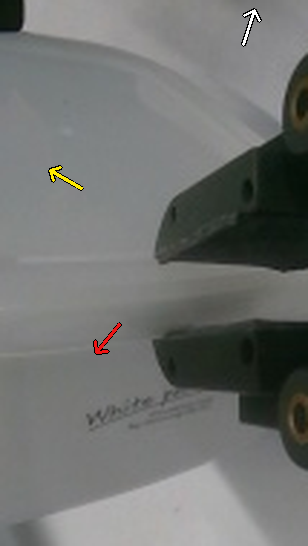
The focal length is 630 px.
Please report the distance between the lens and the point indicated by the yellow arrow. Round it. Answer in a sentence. The point indicated by the yellow arrow sits 16 cm from the camera.
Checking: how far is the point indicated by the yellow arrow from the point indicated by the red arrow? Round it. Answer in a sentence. As the crow flies, the point indicated by the yellow arrow to the point indicated by the red arrow is 6 cm.
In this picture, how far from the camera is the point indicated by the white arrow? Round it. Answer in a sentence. Seen from the camera, the point indicated by the white arrow lies at a depth of 25 cm.
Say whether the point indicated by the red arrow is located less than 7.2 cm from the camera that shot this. no
